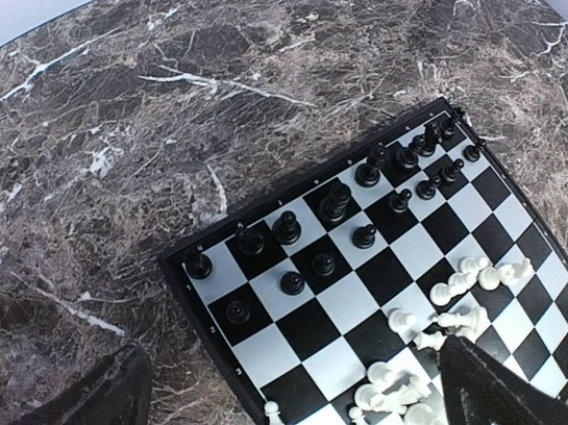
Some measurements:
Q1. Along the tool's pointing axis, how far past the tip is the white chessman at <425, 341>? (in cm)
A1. 8.1

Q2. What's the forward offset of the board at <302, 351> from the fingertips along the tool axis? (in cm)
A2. 8.2

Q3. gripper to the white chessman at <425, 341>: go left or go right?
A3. right

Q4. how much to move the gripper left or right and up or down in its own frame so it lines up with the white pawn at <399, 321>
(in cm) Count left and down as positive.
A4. [-6.9, 8.5]

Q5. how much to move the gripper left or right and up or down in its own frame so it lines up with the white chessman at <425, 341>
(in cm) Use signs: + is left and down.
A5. [-8.6, 9.3]

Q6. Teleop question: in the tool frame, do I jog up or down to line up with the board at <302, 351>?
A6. down

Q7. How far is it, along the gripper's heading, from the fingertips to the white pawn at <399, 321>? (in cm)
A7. 9.3

